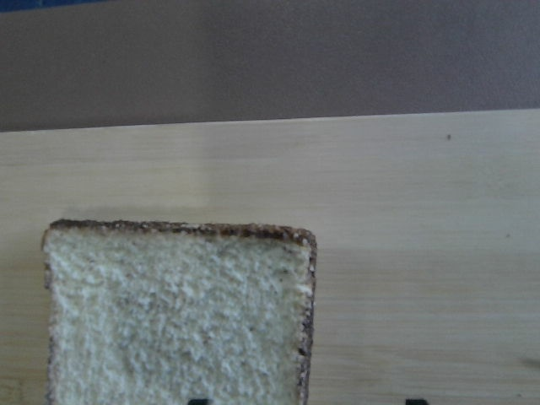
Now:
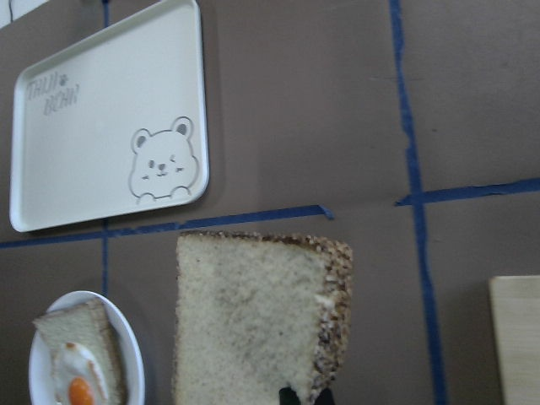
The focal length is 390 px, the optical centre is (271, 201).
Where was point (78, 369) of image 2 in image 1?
out of view
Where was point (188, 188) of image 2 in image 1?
out of view
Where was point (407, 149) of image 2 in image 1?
out of view
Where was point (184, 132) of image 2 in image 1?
out of view
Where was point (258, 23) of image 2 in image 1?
out of view
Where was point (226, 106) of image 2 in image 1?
out of view
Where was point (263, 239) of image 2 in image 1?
moved
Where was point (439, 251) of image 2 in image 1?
out of view
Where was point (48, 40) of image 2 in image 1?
out of view
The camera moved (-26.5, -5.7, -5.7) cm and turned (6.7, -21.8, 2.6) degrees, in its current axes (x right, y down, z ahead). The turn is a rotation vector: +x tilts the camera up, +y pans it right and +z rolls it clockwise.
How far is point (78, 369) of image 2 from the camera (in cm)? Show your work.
In image 1: out of view, so can't triangulate
Depth by eye: about 45.0 cm
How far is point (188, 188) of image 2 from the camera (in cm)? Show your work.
In image 1: out of view, so can't triangulate
Depth by eye: about 46.2 cm
